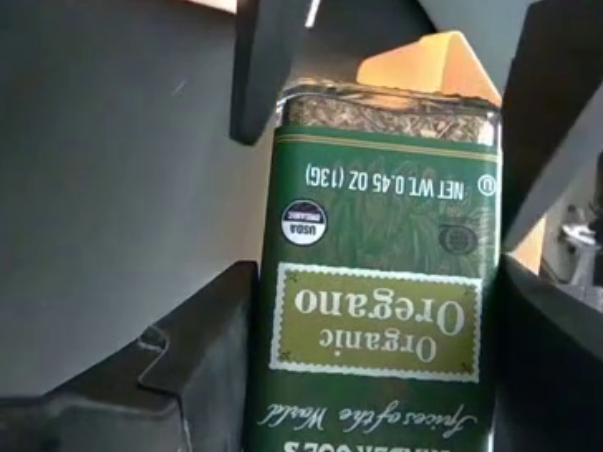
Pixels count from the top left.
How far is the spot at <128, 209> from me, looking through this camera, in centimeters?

23.7 cm.

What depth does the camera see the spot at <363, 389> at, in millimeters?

90 mm.

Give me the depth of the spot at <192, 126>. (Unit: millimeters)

261 mm.

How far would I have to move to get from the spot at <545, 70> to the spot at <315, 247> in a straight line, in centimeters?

7.8 cm.

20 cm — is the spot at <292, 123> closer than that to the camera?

Yes.

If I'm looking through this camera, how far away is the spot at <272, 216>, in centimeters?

9.4 cm.

